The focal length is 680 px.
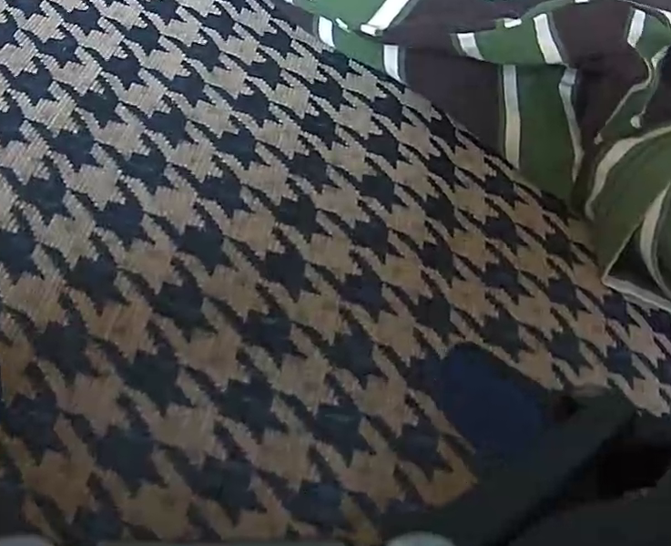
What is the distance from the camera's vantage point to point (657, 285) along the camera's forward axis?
0.234 meters

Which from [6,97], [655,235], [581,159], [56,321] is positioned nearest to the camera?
[56,321]

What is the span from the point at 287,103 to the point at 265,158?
3.1cm

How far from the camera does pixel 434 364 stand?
0.199 metres

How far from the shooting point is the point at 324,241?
0.691 ft

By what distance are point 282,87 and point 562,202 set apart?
0.391 feet

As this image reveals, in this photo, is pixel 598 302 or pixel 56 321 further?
pixel 598 302

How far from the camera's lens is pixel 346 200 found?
0.223 meters

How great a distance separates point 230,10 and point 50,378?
176mm

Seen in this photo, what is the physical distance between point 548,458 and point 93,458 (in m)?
0.112

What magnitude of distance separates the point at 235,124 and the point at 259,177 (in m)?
0.025

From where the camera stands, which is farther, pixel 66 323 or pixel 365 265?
pixel 365 265

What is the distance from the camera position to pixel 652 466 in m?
0.089

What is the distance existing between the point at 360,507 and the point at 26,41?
0.192m

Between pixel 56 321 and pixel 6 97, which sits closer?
pixel 56 321

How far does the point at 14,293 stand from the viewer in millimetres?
164

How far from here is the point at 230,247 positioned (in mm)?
197

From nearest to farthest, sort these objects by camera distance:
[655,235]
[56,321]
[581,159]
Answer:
[56,321], [655,235], [581,159]

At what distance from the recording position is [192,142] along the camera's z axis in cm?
21.6

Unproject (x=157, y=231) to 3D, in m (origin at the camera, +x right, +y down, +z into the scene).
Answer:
(-0.051, -0.012, 0.191)

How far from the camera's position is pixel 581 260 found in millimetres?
246

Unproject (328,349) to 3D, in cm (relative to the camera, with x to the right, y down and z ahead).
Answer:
(-0.2, 2.1, 18.9)

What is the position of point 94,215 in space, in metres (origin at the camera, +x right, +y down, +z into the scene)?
(-0.069, -0.016, 0.187)
